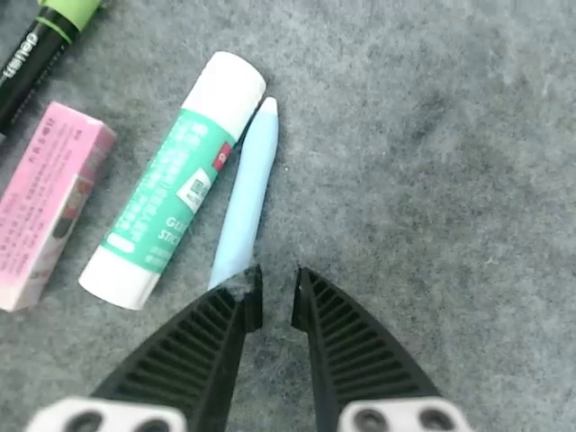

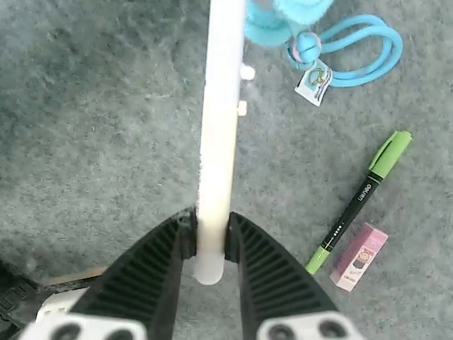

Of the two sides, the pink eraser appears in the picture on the right.
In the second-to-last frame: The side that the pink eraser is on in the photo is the left.
